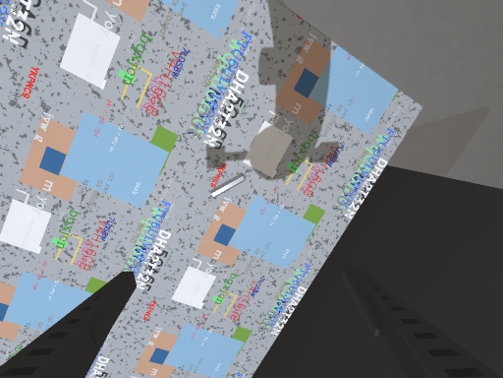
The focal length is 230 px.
How far forward must the end effector still travel before its fingertips draw even with the driver bit (cm)? Round it.

18cm

If we only count the gripper's forward direction, how far is the spot at (32, 208) from the fingertips (cm)? Round it.

17cm

Am I, at my fingertips, closer than 50cm to the spot at (109, 94)?

Yes

